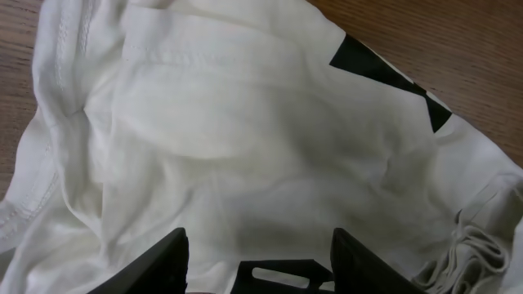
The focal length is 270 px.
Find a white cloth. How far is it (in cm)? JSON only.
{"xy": [246, 139], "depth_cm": 14.9}
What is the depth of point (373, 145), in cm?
16.6
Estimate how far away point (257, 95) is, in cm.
14.6
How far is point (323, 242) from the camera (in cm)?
17.0
